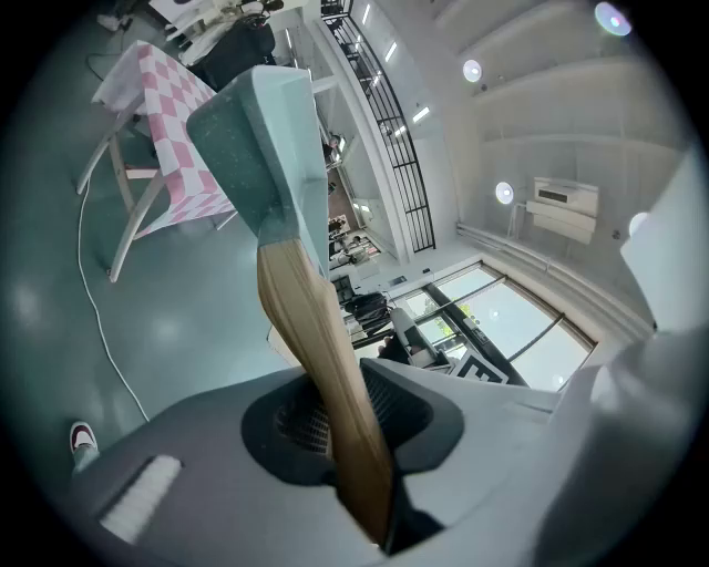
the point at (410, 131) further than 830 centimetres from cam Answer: No
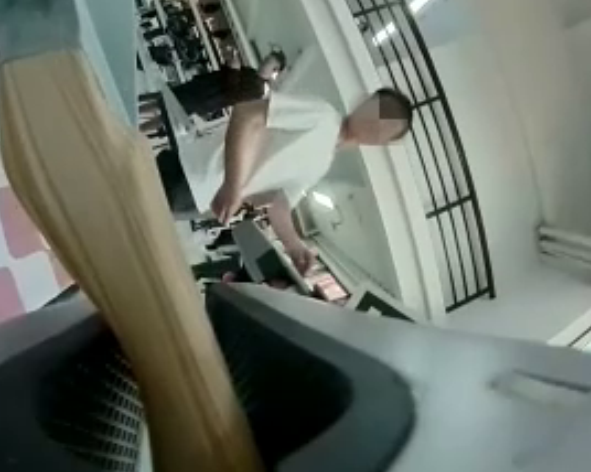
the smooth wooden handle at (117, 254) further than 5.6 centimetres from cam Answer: Yes
